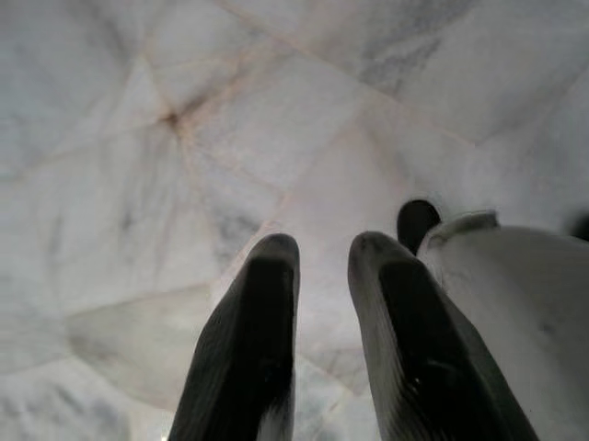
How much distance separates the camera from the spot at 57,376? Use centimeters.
about 83.0cm

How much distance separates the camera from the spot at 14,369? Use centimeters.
about 85.1cm

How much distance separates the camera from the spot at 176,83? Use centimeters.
about 71.7cm

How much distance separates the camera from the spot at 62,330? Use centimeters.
about 82.1cm

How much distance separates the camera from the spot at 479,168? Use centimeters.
about 61.9cm

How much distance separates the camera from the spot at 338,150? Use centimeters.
about 66.4cm

